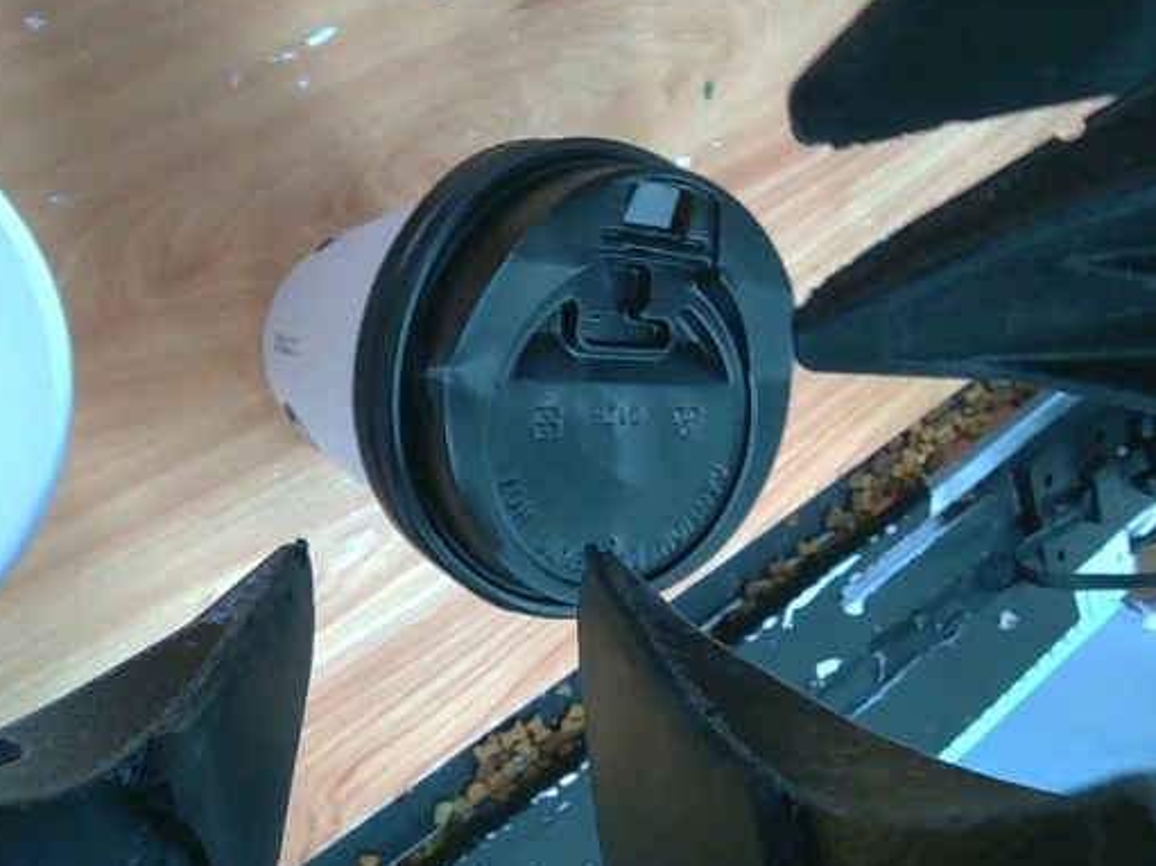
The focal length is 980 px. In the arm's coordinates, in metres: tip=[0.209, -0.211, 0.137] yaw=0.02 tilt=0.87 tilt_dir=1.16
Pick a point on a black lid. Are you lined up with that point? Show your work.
Black lid: pixel (573, 347)
Where the gripper would land if lowered vertically: (395, 542)
Error right in the picture ≈ 0.025 m
Error up in the picture ≈ 0.034 m
Picture right, in the arm's axes = (cos(yaw), sin(yaw)) = (cos(0.02), sin(0.02)) = (1.000, 0.020)
Picture up, in the arm's axes = (-sin(yaw), cos(yaw)) = (-0.020, 1.000)
Move = error right × picture right + error up × picture up = 0.025 × (1.000, 0.020) + 0.034 × (-0.020, 1.000) = (0.024, 0.035) m
New position = tip + move = (0.209, -0.211) + (0.024, 0.035) = (0.233, -0.176) m
Distance to move = √(0.024² + 0.035²) = 0.042 m
Lined up (within 0.02 m)? 0.042 ≥ 0.02, so no
